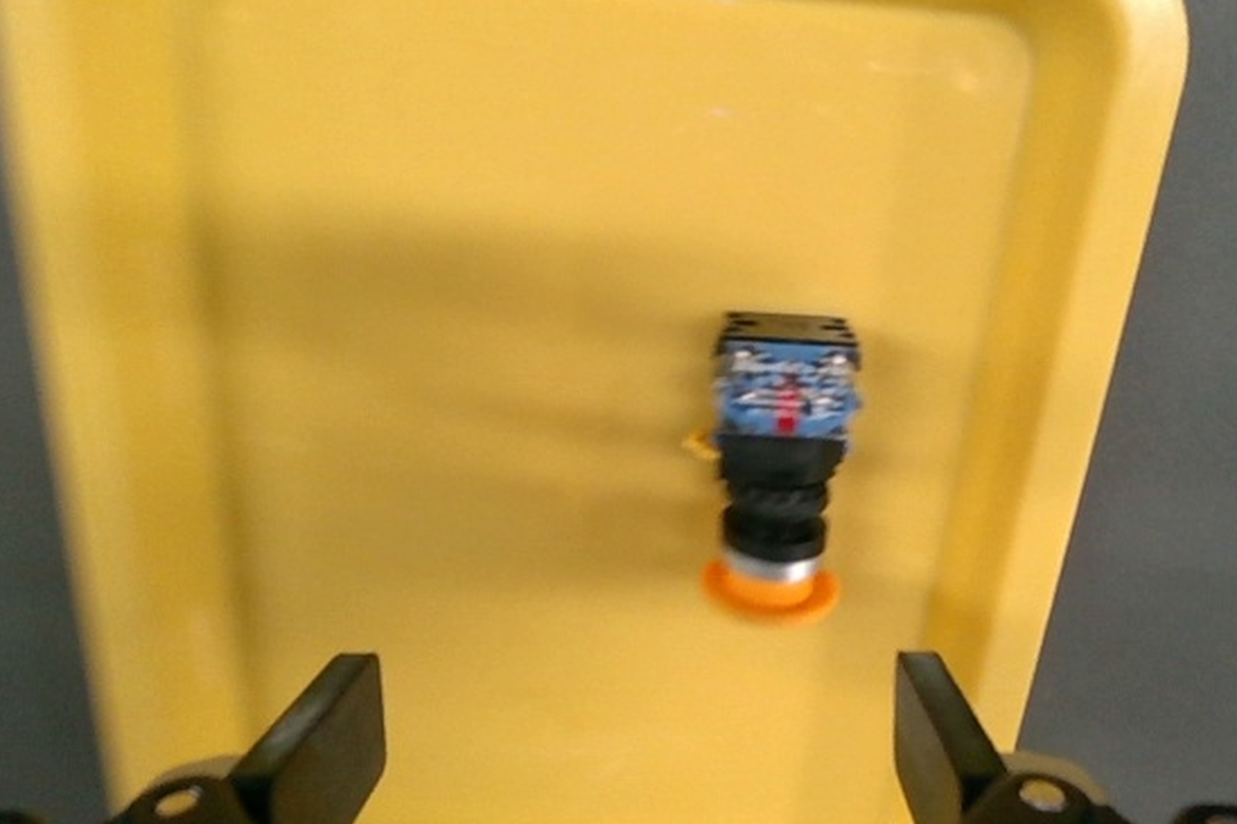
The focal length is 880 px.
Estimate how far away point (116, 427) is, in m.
0.23
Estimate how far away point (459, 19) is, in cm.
21.5
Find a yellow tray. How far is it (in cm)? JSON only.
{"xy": [448, 283], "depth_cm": 23.6}
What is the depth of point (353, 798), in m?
0.14
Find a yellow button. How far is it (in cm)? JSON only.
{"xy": [782, 463], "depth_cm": 21.5}
